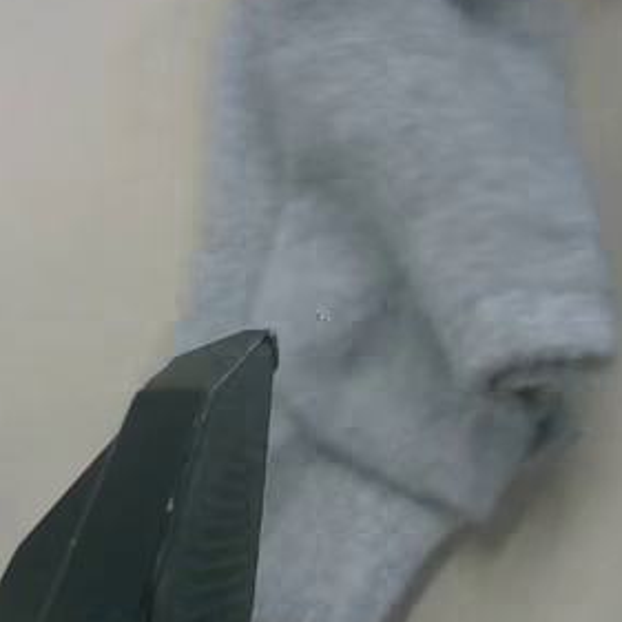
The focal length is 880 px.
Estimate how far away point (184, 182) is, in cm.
19.3
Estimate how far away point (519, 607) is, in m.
0.15
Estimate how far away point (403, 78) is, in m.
0.17
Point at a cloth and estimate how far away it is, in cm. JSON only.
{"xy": [403, 224], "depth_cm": 15.6}
